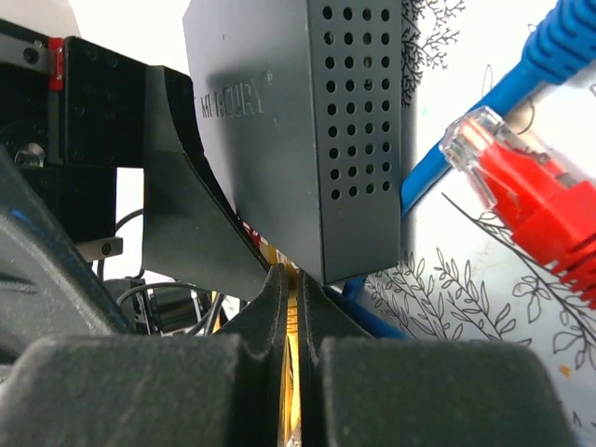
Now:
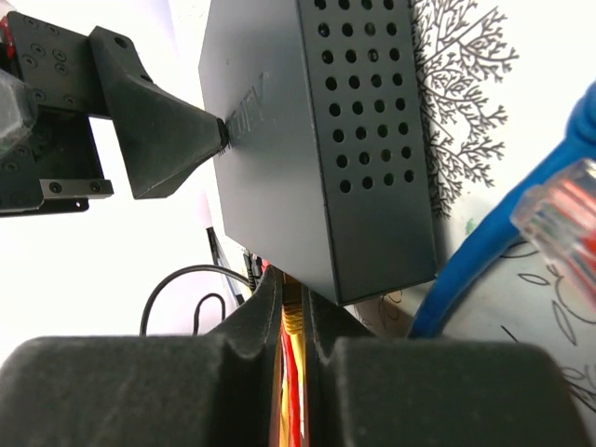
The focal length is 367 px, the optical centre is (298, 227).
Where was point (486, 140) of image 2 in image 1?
[447, 30]
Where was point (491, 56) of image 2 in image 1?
out of view
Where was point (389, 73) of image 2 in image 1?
moved
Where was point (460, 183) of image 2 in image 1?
[421, 73]
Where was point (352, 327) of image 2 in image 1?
on the gripper
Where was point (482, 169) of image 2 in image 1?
[441, 57]
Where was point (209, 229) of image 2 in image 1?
hidden
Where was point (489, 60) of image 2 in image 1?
out of view
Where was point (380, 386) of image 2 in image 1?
on the gripper
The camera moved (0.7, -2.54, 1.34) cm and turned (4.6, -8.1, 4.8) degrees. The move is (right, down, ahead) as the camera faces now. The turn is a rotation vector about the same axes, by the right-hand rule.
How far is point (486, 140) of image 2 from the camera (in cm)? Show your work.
Same point in image 1: (447, 30)
Lens distortion: small
With the camera's turn undone = (447, 30) rotated by (-4.6, 8.1, -4.8) degrees = (487, 41)
Shift in y = 41 - 140 = -99 px
Pixels from centre = 41 - 227 = -186 px
Depth = (focal length * move down - pixels from centre * move ahead) / shift = (367 * (-2.54) - (-186) * 1.34) / (-99) = (-932.18 - (-249.24)) / (-99) = -682.94 / (-99) = 6.9 cm
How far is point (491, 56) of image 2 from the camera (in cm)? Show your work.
Same point in image 1: out of view, so can't triangulate
Estimated depth: about 6.2 cm
